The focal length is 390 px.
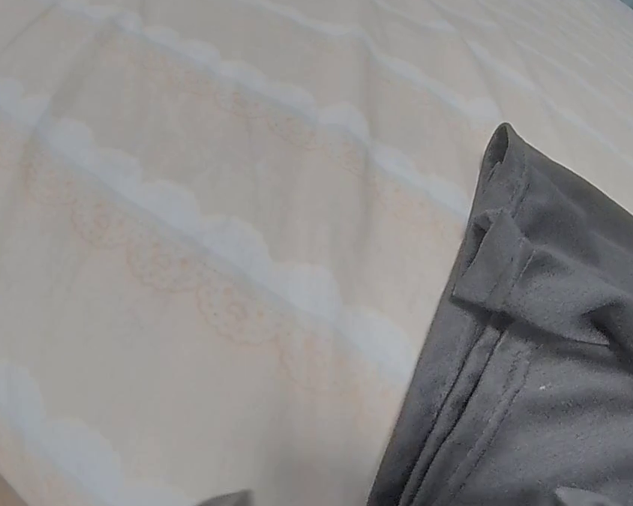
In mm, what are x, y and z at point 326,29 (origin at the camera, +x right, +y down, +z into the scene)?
(2, -133, 221)

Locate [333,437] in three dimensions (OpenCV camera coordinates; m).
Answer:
(0.003, 0.048, 0.096)

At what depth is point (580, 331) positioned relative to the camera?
0.347 feet

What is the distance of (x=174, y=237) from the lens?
0.413ft

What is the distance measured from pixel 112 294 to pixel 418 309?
0.095 m

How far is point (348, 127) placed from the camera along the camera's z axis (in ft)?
0.552

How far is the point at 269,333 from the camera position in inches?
4.38

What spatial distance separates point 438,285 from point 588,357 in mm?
60

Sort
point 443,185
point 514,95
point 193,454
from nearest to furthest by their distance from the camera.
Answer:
point 193,454, point 443,185, point 514,95

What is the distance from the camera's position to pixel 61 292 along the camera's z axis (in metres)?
0.110

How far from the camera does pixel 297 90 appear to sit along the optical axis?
0.179m

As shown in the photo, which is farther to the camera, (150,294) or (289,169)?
(289,169)

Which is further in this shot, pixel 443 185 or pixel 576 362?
pixel 443 185

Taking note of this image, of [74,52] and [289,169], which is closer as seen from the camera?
[289,169]

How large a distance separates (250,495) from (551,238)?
14.2cm

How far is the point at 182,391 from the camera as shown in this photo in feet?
0.324

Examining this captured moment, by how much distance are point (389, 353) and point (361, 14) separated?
0.228m

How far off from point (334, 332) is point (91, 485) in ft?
0.260

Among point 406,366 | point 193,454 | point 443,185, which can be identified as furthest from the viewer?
point 443,185

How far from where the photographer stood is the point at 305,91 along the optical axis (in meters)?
0.180

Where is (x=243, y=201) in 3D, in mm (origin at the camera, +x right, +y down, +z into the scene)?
(-26, -18, 138)

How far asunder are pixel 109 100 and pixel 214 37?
7.0 centimetres

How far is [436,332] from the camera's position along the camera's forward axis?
0.117 metres
